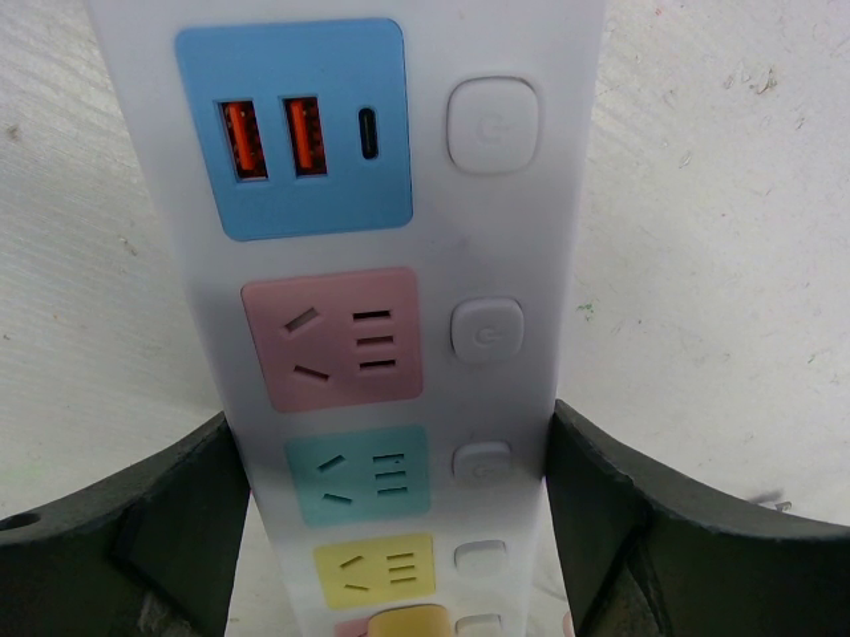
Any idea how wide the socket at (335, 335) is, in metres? About 0.033 m, judging by the image.
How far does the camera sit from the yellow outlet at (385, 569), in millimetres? Maybe 151 mm.
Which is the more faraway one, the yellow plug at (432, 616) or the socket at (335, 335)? The more distant is the yellow plug.
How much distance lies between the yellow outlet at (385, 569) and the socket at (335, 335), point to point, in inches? Estimated: 3.3 in.
